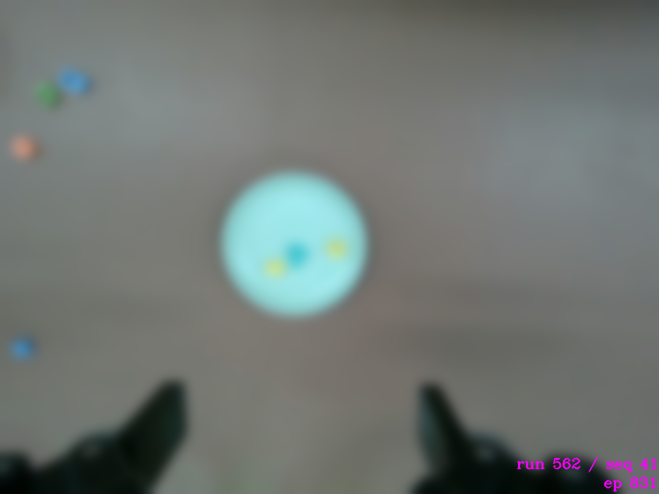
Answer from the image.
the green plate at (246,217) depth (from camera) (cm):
55.7
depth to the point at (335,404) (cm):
61.9
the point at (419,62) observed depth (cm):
53.3
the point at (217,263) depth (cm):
58.0
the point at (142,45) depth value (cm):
52.7
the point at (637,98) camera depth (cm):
54.3
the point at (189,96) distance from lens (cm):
53.9
